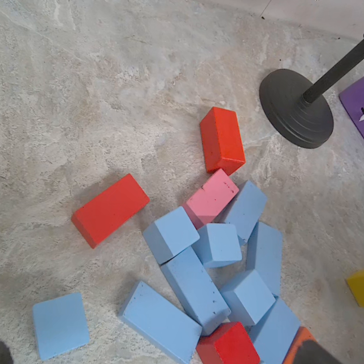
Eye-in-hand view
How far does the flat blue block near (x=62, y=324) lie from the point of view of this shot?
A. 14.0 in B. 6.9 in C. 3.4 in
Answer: B
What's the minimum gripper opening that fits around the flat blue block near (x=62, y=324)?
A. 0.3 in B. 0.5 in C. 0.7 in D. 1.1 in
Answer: D
